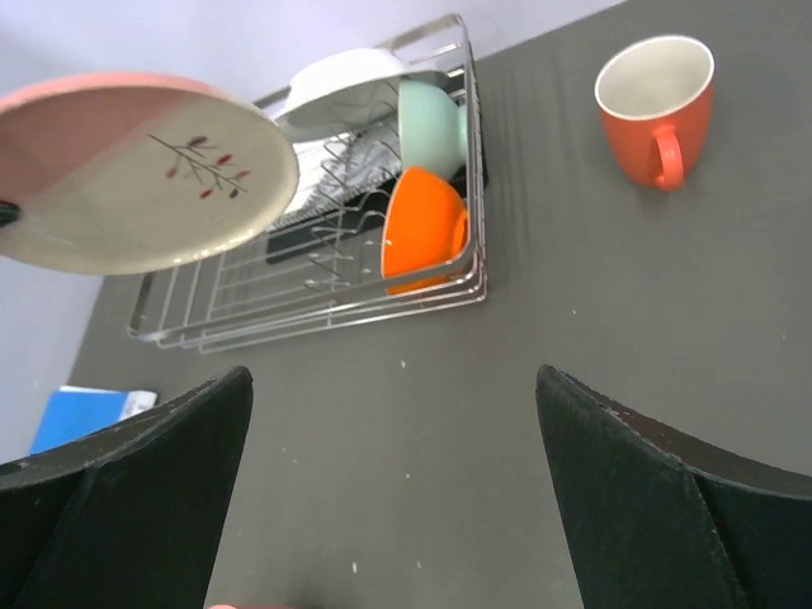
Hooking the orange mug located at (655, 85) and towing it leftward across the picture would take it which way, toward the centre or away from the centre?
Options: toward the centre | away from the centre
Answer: toward the centre
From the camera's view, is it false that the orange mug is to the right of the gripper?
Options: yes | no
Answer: no
